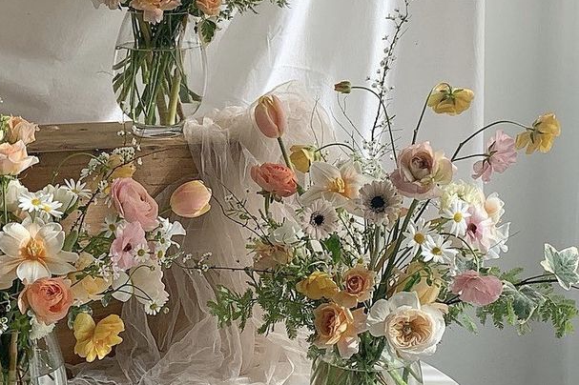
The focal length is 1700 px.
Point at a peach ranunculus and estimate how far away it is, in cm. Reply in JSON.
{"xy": [422, 172], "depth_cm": 217.0}
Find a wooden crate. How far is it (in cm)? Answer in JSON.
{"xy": [67, 165], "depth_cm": 265.9}
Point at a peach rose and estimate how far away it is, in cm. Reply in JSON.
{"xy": [4, 160], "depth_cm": 221.9}
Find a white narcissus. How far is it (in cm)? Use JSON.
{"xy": [31, 253], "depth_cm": 217.5}
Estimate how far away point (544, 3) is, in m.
3.176
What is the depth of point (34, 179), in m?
2.647
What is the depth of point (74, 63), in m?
2.943
